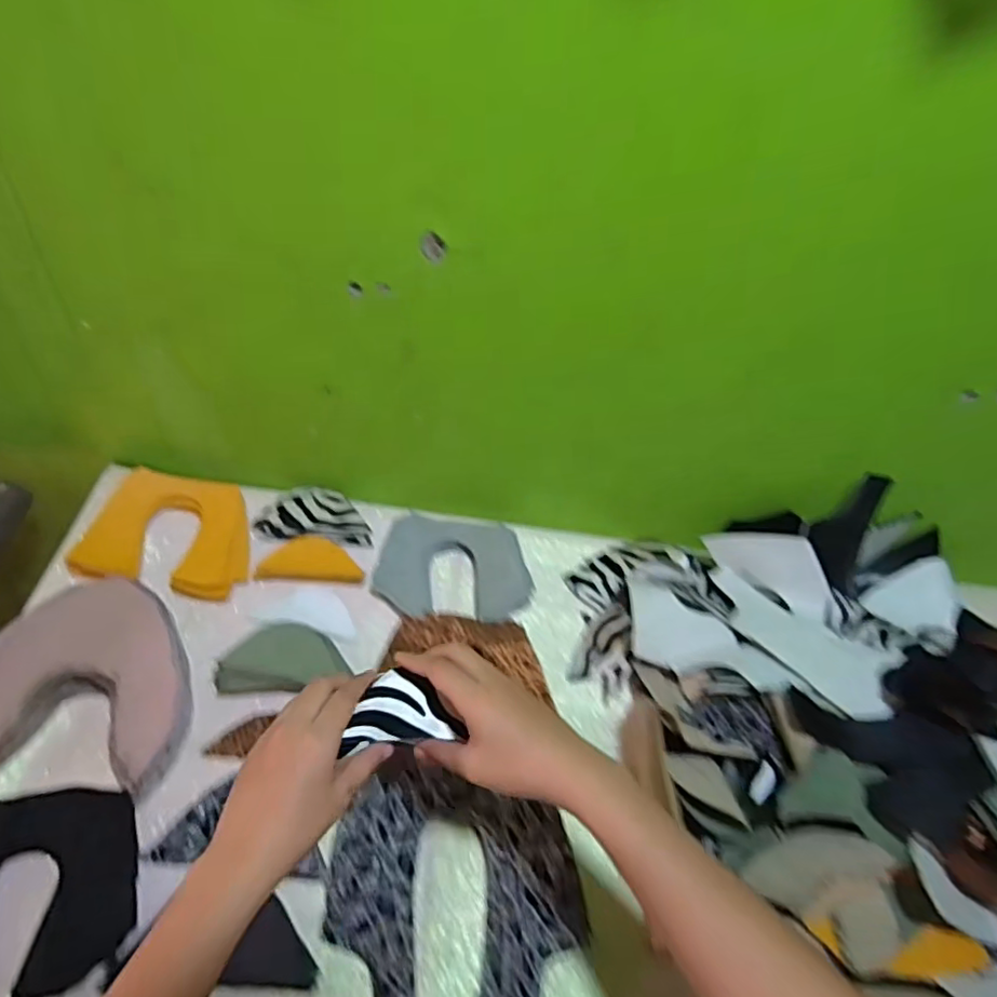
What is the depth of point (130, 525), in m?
0.672
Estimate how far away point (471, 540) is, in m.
0.673
